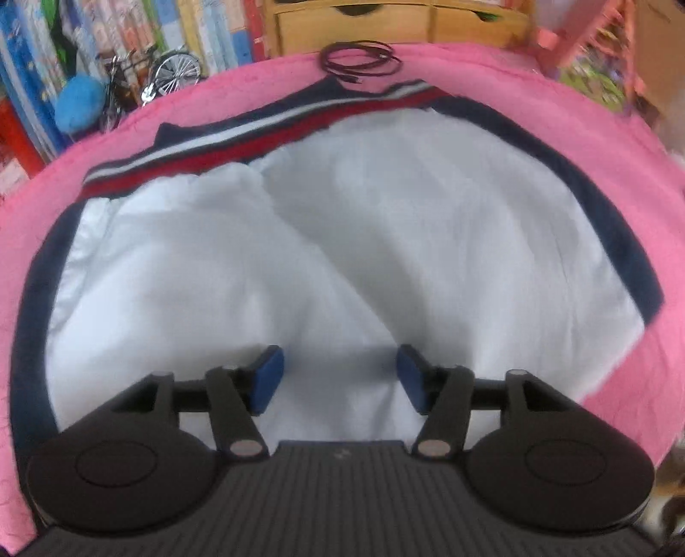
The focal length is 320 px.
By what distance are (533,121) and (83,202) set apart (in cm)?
44.8

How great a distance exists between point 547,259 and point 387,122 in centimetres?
13.5

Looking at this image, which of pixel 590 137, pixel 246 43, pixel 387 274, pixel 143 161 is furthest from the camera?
pixel 246 43

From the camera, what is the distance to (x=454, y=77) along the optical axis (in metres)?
0.34

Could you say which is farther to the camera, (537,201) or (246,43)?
(246,43)

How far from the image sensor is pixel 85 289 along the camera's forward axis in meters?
0.14

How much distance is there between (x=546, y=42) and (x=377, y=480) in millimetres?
602

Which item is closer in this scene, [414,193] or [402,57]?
[414,193]

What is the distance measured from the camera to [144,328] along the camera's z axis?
0.15 metres

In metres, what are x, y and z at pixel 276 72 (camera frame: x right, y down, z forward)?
(-0.082, -0.260, 0.336)

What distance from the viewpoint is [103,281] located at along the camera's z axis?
14.5 centimetres

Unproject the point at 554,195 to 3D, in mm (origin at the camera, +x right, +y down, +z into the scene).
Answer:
(141, -56, 174)

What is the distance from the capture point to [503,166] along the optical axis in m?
0.18

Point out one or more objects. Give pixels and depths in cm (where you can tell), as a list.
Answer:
- coiled cable (362, 62)
- pink blanket (492, 73): 35.3 cm
- white garment (385, 240): 17.4 cm

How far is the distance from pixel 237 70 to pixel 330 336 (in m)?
0.38

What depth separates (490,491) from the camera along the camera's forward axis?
4.3 cm

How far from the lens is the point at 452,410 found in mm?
76

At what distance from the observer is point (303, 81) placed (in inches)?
12.71
